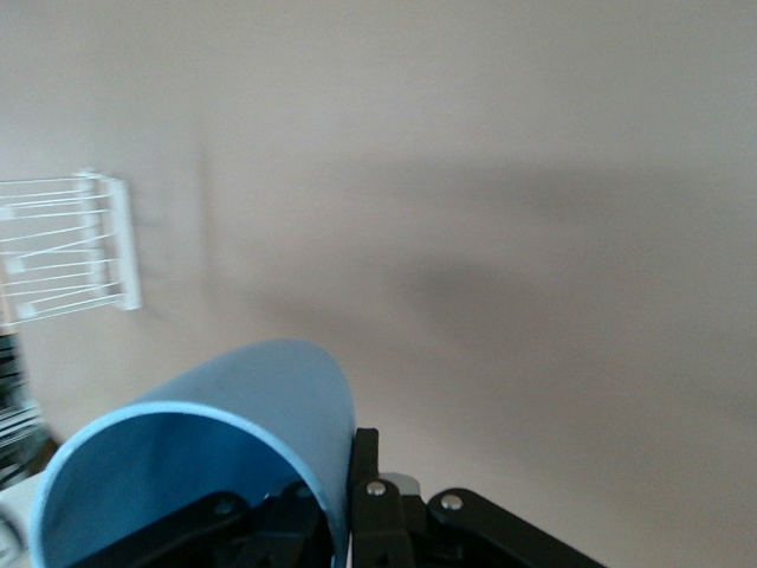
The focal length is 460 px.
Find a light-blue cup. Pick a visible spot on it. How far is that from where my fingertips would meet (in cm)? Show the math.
Where the fingertips would meet: at (351, 452), depth ~ 16.4 cm
Light-blue cup: at (261, 417), depth ~ 11.8 cm
Ahead = object depth - fingertip depth = 11.8 - 16.4 = -4.6 cm
Right of the fingertips ~ -2.0 cm
Down from the fingertips ~ -2.6 cm
Total distance = sqrt(ahead**2 + right**2 + down**2) = sqrt((-4.6)**2 + (-2.0)**2 + (-2.6)**2) = 5.6 cm
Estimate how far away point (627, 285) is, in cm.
34.4
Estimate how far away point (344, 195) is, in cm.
48.4
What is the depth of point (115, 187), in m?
0.759
